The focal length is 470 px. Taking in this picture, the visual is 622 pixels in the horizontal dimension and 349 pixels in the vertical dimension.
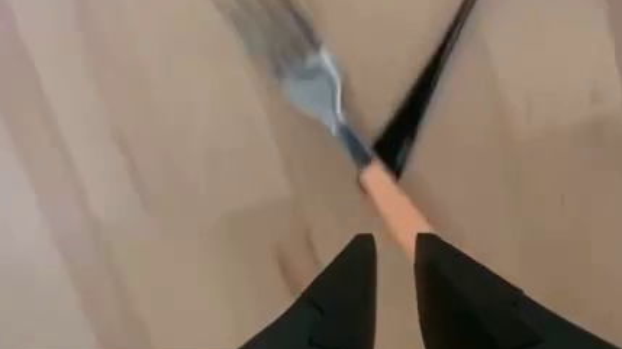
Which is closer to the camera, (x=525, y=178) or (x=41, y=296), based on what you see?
(x=525, y=178)

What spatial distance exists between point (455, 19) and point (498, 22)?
0.017m

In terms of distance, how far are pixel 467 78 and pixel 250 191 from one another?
107 millimetres

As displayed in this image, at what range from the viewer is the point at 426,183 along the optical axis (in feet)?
0.662

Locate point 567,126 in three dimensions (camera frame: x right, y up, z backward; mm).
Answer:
(107, 20, -186)

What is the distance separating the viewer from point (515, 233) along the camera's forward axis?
0.656 feet

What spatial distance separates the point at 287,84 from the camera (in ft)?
0.666

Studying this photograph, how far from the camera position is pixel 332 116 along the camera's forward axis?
0.202 metres

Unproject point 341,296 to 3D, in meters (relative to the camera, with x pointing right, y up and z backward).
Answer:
(0.005, -0.019, -0.073)

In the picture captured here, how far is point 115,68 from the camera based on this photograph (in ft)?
0.707

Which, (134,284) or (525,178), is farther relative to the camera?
(134,284)

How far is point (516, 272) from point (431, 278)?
13.6cm

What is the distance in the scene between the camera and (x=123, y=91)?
21.7cm

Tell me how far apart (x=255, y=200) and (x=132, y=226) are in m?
0.063

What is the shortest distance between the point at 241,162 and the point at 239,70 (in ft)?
0.133

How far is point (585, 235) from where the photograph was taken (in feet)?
0.638

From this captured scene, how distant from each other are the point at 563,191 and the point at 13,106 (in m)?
0.249

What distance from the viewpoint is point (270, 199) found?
21.7 cm

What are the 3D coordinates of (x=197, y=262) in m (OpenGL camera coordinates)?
(-0.053, -0.042, -0.231)

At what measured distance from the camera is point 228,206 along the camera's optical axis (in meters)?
0.221

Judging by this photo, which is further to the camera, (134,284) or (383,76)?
(134,284)
